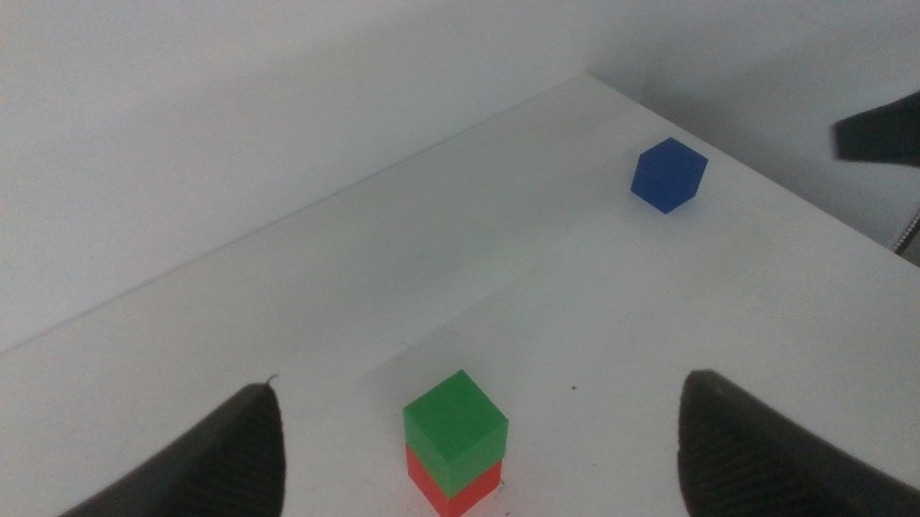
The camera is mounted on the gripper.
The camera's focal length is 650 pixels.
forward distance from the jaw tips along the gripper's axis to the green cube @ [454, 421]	0.263 meters
